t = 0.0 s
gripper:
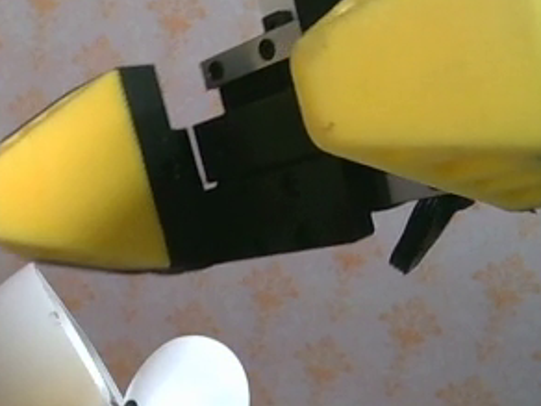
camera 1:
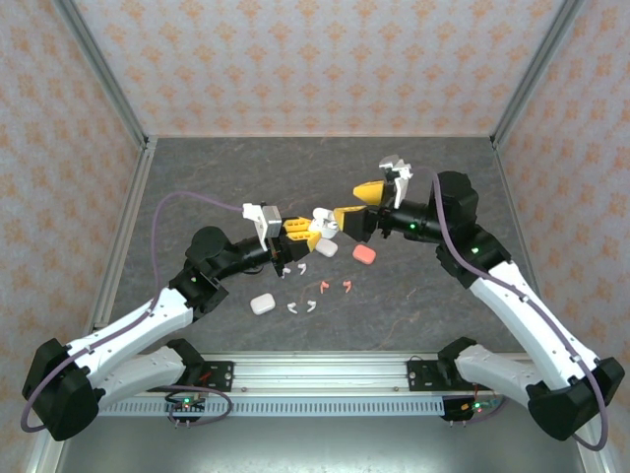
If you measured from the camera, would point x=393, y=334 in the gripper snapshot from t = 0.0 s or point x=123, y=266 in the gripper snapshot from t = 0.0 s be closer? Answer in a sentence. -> Between point x=393, y=334 in the gripper snapshot from t = 0.0 s and point x=123, y=266 in the gripper snapshot from t = 0.0 s, the one closer to the camera is point x=123, y=266 in the gripper snapshot from t = 0.0 s.
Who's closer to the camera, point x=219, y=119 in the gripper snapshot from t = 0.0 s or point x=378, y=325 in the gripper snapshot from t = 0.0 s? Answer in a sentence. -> Of point x=219, y=119 in the gripper snapshot from t = 0.0 s and point x=378, y=325 in the gripper snapshot from t = 0.0 s, the camera is closer to point x=219, y=119 in the gripper snapshot from t = 0.0 s.
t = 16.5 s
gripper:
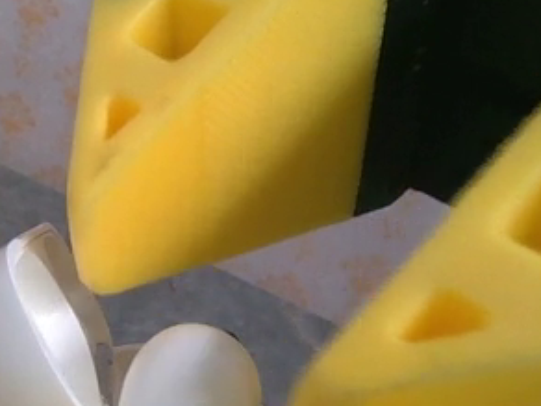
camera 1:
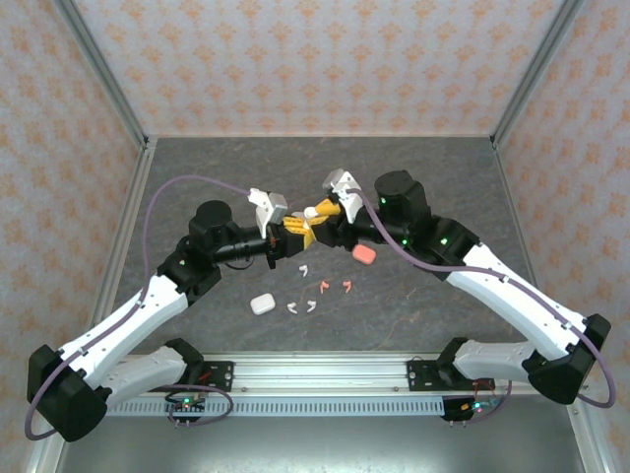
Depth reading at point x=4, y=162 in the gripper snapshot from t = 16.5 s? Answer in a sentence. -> The camera is separated from point x=4, y=162 in the gripper snapshot from t = 16.5 s by 32.3 inches.
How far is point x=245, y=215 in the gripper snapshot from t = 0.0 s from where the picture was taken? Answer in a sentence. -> Relative to the camera, point x=245, y=215 in the gripper snapshot from t = 0.0 s sits at a depth of 8.4 inches.
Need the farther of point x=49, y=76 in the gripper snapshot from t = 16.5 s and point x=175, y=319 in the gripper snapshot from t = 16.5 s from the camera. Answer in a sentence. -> Of point x=49, y=76 in the gripper snapshot from t = 16.5 s and point x=175, y=319 in the gripper snapshot from t = 16.5 s, the more distant from the viewpoint is point x=49, y=76 in the gripper snapshot from t = 16.5 s.
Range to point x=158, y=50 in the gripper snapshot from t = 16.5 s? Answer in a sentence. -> Point x=158, y=50 in the gripper snapshot from t = 16.5 s has a depth from the camera of 3.8 inches.
